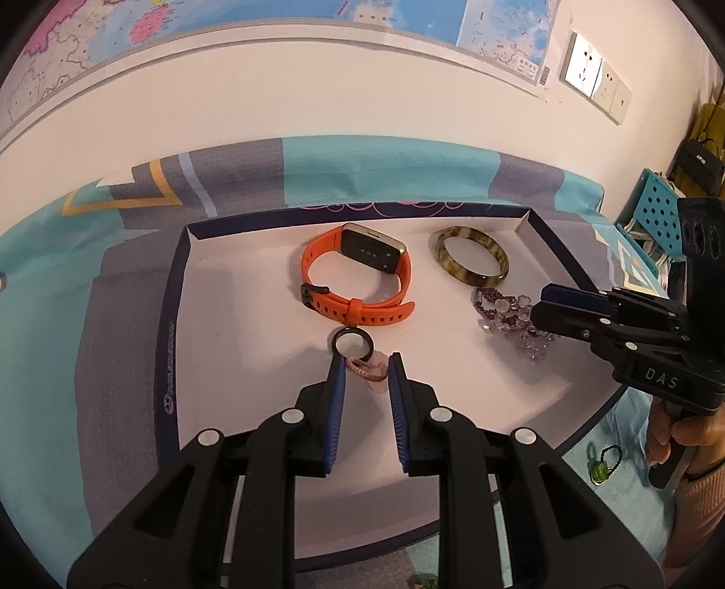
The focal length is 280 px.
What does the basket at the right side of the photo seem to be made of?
It seems to be made of plastic.
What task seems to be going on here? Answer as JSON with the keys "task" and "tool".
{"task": "picking up or sorting small accessories in a tray", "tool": "hand-held grippers"}
What's the as-the-crow-flies distance from the orange smartwatch @ (358,277) to the shallow white tray @ (218,317), in cm?
9.1
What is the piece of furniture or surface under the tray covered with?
The tray is on a cloth with teal and grey areas.
